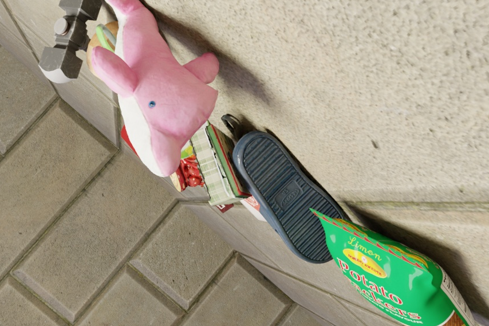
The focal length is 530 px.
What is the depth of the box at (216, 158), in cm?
83.7
